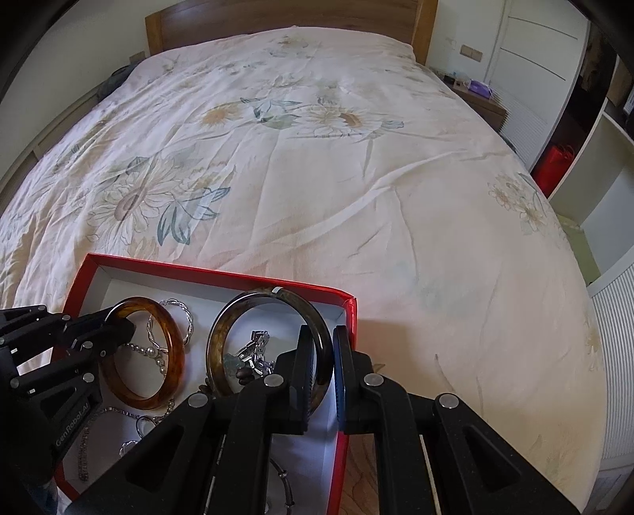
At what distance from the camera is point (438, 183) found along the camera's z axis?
0.212 metres

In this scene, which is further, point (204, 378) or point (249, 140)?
point (249, 140)

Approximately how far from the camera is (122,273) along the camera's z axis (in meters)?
0.143

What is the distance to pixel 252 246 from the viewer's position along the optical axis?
175 mm

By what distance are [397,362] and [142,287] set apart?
7.44 inches

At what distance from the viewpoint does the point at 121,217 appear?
0.192 m

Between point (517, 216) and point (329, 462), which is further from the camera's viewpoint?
point (517, 216)

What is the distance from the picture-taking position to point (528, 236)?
18.1cm

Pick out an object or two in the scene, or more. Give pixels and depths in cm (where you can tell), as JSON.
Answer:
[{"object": "box", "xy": [206, 273], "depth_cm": 12.6}, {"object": "nightstand", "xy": [480, 99], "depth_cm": 92.2}, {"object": "dark grey-brown bangle", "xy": [253, 300]}, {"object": "wooden headboard", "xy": [277, 15]}]

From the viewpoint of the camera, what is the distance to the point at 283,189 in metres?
0.206

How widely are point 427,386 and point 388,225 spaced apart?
0.395 feet

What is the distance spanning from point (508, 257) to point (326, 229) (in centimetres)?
16.2

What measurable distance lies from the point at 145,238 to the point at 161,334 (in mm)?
95

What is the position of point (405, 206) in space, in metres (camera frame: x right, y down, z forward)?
(0.069, -0.053, 0.192)

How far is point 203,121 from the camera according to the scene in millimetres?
293

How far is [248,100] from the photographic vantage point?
0.335m

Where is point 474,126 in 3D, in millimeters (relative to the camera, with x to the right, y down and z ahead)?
(286, -270, 336)

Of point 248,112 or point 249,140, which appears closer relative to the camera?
point 249,140
